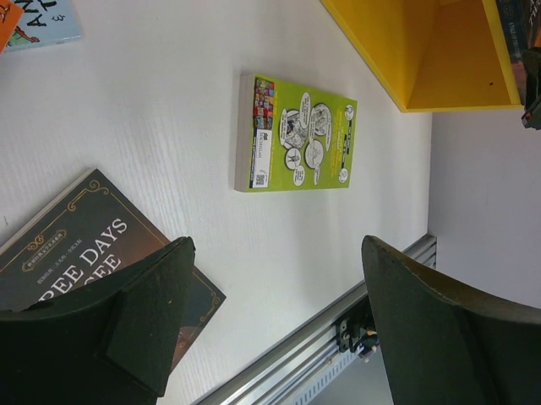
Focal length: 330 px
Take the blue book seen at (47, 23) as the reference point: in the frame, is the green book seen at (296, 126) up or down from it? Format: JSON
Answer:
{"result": "down"}
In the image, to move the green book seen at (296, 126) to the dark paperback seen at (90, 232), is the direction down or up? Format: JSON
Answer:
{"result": "down"}
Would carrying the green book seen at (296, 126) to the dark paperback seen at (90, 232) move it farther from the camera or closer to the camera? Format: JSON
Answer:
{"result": "closer"}
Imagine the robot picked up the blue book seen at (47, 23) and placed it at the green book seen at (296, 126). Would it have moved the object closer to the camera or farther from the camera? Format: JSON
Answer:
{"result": "farther"}
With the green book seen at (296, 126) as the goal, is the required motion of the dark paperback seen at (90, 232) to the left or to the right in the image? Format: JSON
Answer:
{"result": "right"}
